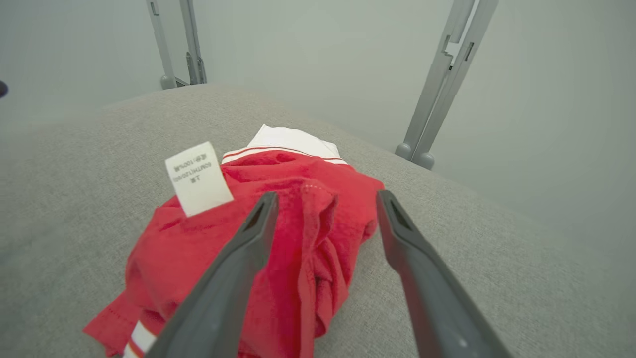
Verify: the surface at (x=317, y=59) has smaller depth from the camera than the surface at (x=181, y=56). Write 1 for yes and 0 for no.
1
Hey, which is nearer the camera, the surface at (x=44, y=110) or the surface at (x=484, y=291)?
surface at (x=484, y=291)
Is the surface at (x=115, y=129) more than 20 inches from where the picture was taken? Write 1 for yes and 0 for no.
0
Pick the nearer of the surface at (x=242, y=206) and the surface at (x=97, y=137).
surface at (x=242, y=206)
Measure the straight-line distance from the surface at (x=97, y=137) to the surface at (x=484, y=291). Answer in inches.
19.2
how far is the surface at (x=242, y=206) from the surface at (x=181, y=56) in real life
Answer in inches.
52.6
